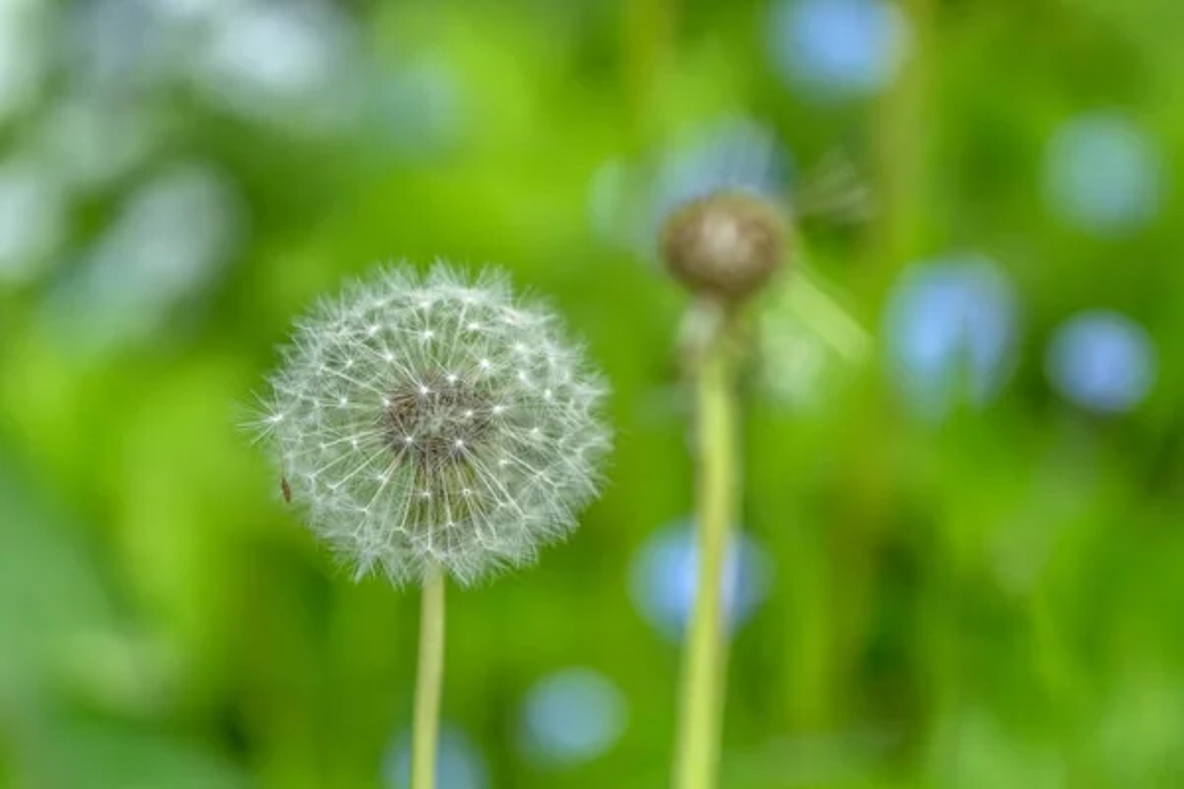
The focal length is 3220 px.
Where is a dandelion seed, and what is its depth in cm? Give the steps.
Pixel: (437, 425)
Endpoints: (271, 381), (594, 472)
Span in the image = sqrt((594 - 271)^2 + (472 - 381)^2) = 336 px
Actual span ≈ 4.2 cm
Depth = focal length * actual span / span in the image = 3220 * 4.2 / 336 = 40.2 cm
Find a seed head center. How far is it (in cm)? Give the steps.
Pixel: (437, 421)
Endpoints: (383, 430), (492, 411)
Span in the image = sqrt((492 - 383)^2 + (430 - 411)^2) = 111 px
Actual span ≈ 1.3 cm
Depth = focal length * actual span / span in the image = 3220 * 1.3 / 111 = 37.7 cm
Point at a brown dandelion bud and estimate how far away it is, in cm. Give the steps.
Pixel: (725, 245)
Endpoints: (662, 255), (788, 233)
Span in the image = sqrt((788 - 662)^2 + (255 - 233)^2) = 128 px
Actual span ≈ 1.9 cm
Depth = focal length * actual span / span in the image = 3220 * 1.9 / 128 = 47.8 cm
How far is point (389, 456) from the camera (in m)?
0.397
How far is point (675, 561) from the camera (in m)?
0.697
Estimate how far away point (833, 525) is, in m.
0.727
